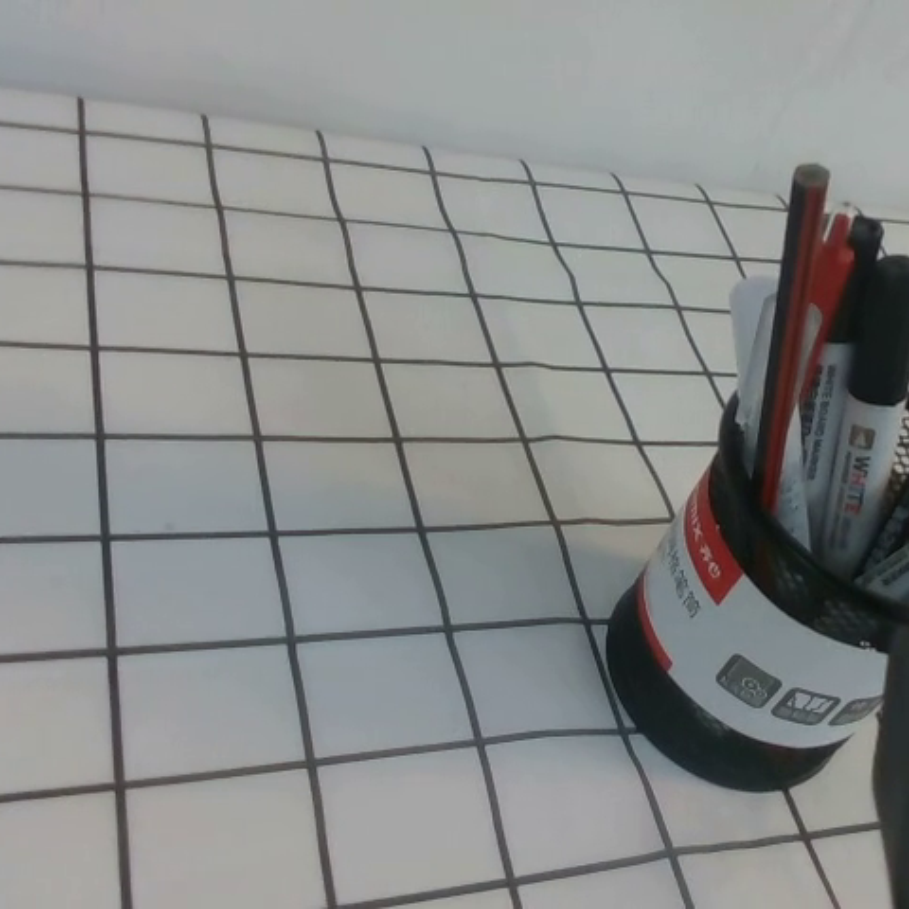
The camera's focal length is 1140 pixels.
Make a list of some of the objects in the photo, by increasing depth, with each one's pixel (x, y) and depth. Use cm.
1. red pen: [834, 264], 29.0 cm
2. whiteboard marker: [824, 400], 32.0 cm

